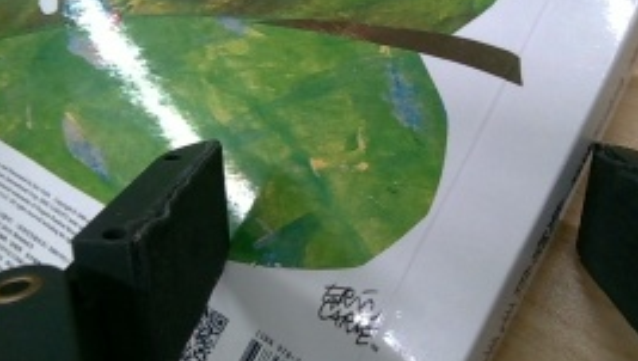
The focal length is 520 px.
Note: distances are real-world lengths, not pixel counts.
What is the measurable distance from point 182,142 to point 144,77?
18mm

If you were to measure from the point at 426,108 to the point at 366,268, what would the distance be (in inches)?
1.15

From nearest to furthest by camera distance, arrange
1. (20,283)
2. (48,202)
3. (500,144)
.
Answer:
(20,283)
(500,144)
(48,202)

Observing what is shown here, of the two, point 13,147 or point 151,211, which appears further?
point 13,147

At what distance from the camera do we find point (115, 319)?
2.59 inches

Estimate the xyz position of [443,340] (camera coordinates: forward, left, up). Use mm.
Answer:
(79, -19, -24)

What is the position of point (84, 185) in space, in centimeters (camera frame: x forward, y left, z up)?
(10.6, 4.6, -0.1)

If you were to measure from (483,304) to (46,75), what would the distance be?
11.2 centimetres

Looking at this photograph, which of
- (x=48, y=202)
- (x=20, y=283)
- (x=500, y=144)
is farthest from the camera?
(x=48, y=202)

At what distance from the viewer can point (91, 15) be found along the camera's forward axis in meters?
0.13

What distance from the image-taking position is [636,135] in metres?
0.11

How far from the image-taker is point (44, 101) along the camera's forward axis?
0.415ft

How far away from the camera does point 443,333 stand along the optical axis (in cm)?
7.9

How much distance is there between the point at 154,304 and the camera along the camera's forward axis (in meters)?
0.07

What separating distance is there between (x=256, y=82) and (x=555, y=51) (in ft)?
0.18

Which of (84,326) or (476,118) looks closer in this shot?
(84,326)

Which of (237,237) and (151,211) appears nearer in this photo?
(151,211)

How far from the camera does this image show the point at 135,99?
0.353 feet

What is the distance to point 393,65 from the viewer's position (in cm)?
9.3

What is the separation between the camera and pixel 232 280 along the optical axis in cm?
9.2

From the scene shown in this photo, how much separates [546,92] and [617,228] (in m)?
0.02

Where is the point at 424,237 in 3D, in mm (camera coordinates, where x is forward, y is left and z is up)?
(83, -17, -9)
